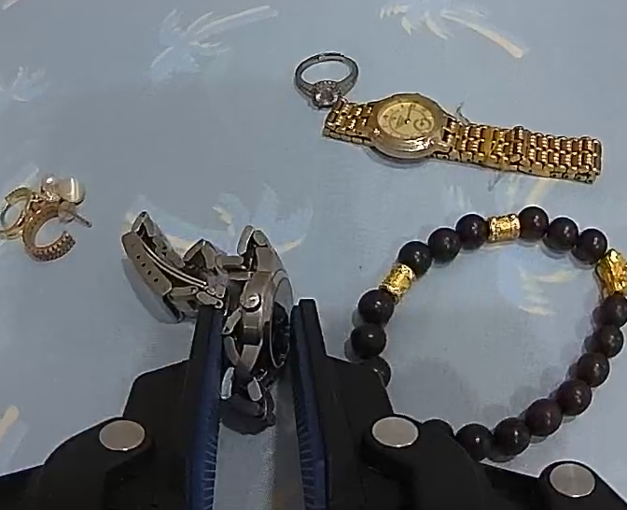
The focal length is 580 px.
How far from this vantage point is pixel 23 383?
134mm

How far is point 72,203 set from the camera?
16.2 centimetres

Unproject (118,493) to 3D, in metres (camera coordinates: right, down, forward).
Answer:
(-0.025, 0.033, 0.070)

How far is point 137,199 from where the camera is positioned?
0.163 meters

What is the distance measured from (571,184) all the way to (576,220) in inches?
0.47

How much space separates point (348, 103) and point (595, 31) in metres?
0.098

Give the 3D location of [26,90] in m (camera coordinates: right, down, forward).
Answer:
(-0.112, -0.063, 0.199)

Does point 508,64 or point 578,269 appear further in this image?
point 508,64

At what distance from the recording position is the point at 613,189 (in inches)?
5.66

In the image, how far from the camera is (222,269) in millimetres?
135

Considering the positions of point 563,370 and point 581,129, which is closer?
point 563,370

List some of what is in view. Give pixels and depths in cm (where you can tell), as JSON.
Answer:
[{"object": "steel wristwatch", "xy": [244, 290], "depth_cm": 12.7}, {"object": "gold link watch", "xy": [452, 134], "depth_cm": 15.6}, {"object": "metal-link band", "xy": [153, 262]}, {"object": "silver stone-set ring", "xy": [325, 76]}]

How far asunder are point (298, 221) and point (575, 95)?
96 millimetres

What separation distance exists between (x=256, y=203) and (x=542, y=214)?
7.6 centimetres

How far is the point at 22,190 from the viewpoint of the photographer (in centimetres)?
16.7

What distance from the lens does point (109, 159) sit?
173 mm

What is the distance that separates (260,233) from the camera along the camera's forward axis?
0.467 ft
